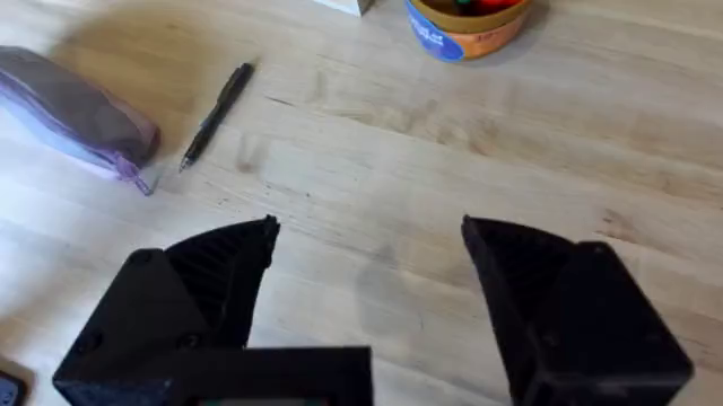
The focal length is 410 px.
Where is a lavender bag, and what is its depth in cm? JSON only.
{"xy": [73, 114], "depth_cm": 40.4}
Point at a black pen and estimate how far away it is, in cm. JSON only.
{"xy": [237, 82], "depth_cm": 47.4}
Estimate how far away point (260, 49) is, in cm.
48.5
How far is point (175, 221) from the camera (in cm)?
45.8
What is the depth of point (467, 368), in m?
0.39
